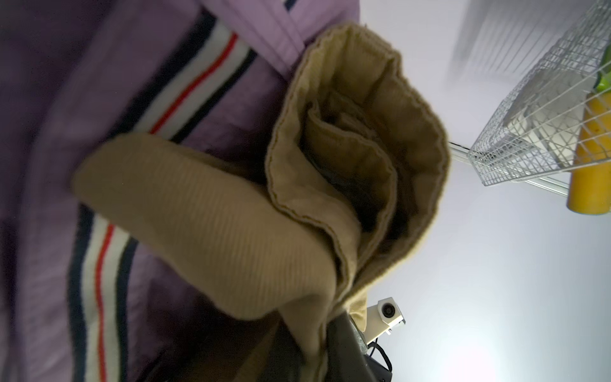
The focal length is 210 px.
### Tell me the distance between the spot at (501, 15) and the spot at (95, 352).
A) 1016 mm
B) 352 mm
C) 501 mm
D) 714 mm
C

### The spot at (166, 125) or the spot at (488, 231): which one is farther away from the camera?
A) the spot at (166, 125)
B) the spot at (488, 231)
B

### Please report the distance between the lens and the spot at (496, 232).
A) 342 mm
B) 164 mm
C) 716 mm
D) 1496 mm
C

### quick check: the spot at (430, 61) or the spot at (230, 83) closer to cam?
A) the spot at (230, 83)
B) the spot at (430, 61)
A

